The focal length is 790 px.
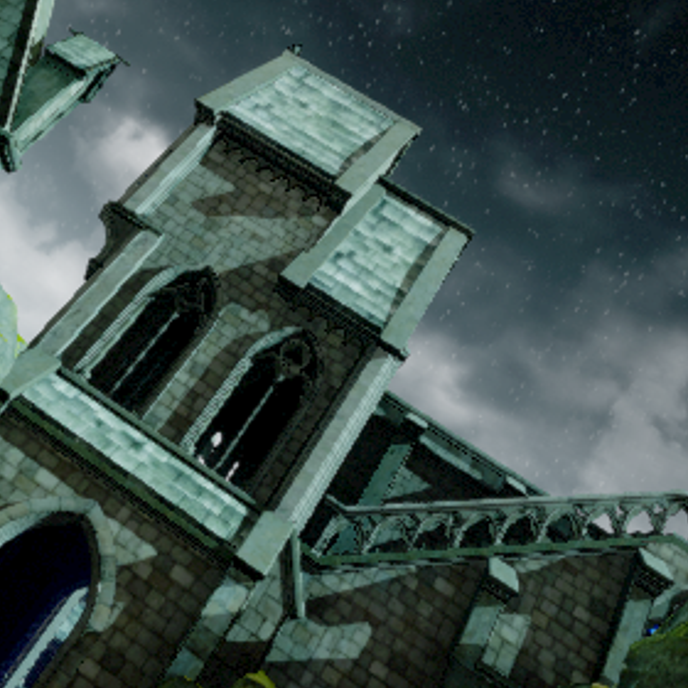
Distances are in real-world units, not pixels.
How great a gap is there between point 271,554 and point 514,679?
6451 mm

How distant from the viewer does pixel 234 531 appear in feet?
59.3

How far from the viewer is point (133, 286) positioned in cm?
2052

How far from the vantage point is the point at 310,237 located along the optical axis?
22.1 m

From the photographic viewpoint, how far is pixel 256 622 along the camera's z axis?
18.2 m

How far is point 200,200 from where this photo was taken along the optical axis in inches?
860

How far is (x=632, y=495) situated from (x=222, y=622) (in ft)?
36.2

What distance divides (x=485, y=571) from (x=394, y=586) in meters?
2.27

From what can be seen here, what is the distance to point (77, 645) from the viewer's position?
16661 millimetres

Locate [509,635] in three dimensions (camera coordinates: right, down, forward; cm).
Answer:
(380, 656, 1986)

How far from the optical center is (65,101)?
16.8 meters

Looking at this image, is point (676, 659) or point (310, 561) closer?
point (676, 659)

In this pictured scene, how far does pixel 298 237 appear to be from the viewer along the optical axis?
72.2 ft

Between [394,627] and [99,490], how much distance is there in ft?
24.4

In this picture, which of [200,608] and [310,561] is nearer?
[200,608]

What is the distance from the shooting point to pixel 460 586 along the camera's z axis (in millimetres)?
20047

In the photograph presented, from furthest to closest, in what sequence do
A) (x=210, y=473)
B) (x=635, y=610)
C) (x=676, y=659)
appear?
(x=635, y=610)
(x=210, y=473)
(x=676, y=659)

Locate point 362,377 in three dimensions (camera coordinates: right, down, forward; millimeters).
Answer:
(410, 687, 20419)

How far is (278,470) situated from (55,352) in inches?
241

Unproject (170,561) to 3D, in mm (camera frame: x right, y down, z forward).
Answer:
(-3752, 4464, 17613)

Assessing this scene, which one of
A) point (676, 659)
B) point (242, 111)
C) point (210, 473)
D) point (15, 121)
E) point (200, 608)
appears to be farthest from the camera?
point (242, 111)

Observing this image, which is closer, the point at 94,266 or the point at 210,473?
the point at 210,473

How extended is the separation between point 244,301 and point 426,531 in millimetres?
8174
